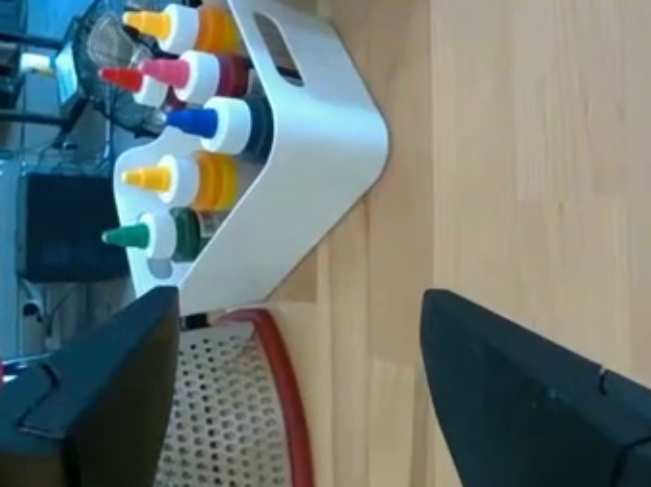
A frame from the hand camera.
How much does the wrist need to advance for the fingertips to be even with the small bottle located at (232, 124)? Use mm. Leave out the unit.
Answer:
197
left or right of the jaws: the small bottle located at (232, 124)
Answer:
left
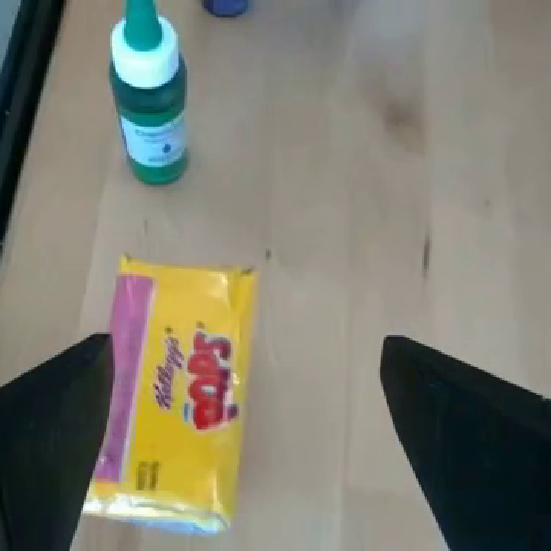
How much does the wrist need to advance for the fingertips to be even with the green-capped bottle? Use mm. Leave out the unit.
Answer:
124
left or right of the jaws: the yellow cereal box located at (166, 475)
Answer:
left
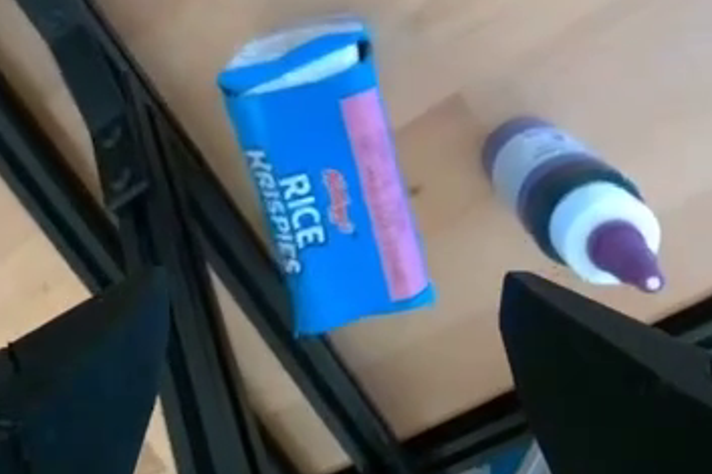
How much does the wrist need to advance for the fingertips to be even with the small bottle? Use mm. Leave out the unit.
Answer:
79
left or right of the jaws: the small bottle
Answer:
right
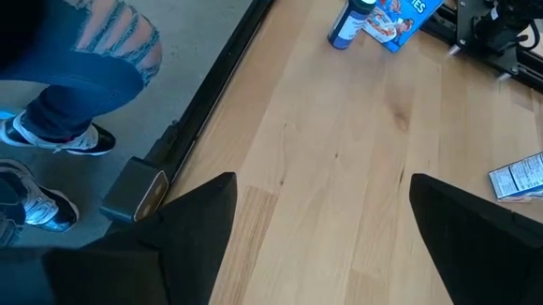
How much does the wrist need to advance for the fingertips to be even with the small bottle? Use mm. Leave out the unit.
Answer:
309
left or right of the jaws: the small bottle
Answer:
right
